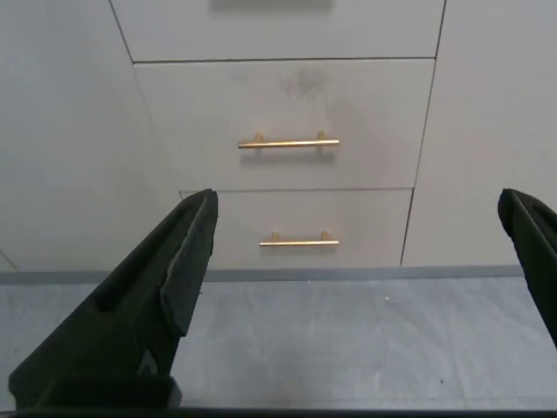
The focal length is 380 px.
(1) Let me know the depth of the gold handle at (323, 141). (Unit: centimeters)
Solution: 57.2 centimeters
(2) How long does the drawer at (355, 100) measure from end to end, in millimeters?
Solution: 412 millimeters
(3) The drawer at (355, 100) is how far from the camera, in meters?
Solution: 0.547 meters
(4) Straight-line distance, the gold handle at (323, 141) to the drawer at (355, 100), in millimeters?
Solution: 77 millimeters
